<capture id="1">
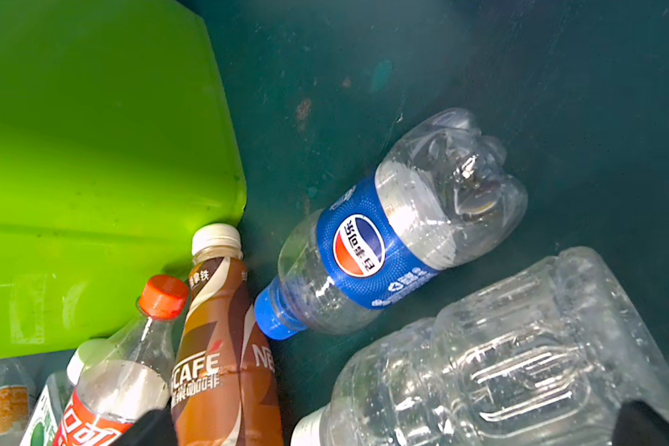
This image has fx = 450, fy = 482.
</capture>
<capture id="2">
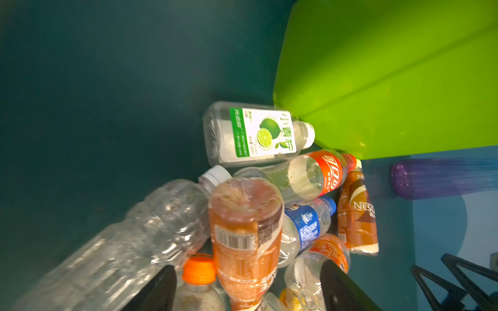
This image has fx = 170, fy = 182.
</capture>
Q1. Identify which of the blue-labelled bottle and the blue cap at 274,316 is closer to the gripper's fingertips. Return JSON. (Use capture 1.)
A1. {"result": "blue-labelled bottle"}

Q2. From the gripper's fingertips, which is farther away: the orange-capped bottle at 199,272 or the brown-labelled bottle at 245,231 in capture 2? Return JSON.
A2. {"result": "orange-capped bottle"}

